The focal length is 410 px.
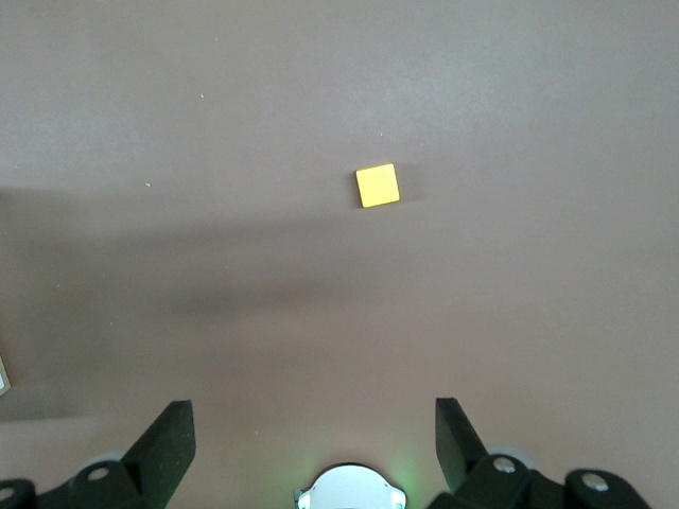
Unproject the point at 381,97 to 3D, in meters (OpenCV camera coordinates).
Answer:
(0.053, -0.215, 0.554)

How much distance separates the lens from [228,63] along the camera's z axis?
0.551m

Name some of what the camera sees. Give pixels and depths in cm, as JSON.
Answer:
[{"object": "block", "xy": [377, 186], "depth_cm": 54.3}]

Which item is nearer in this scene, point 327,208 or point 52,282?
point 327,208

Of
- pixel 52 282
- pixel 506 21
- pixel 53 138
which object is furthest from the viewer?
pixel 52 282

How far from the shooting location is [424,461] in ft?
2.285

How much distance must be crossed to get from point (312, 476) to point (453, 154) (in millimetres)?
585

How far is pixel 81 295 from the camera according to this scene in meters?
0.644

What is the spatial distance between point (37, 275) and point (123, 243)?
0.155 m

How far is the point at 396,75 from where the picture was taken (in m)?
0.546

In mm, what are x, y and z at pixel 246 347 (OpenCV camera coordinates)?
(-153, 146, 656)

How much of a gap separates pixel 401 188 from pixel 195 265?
0.329 meters

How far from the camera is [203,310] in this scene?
643mm

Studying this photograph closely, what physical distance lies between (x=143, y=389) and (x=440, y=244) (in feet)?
1.774

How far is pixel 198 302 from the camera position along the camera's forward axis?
2.099 feet

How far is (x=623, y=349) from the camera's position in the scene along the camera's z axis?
0.630 metres

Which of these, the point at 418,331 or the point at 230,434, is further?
the point at 230,434

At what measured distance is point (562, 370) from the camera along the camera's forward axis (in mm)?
643
